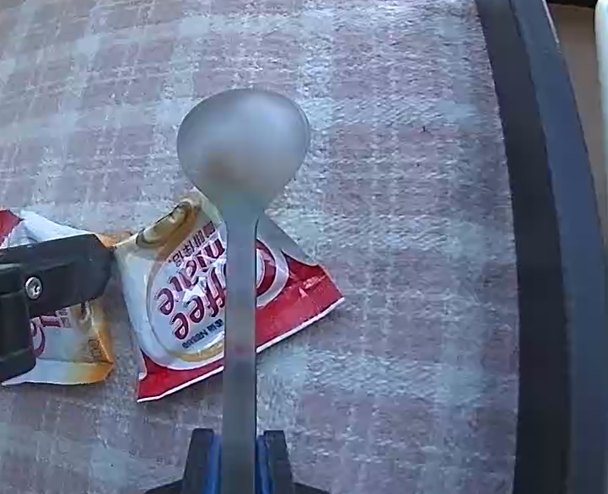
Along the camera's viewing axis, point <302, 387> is 170 mm out.
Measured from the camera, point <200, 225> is 169 mm away.
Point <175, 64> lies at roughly 221 mm from the camera.
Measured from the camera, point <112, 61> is 230 mm away.
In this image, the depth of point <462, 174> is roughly 183 mm.
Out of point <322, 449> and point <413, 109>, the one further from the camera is point <413, 109>.
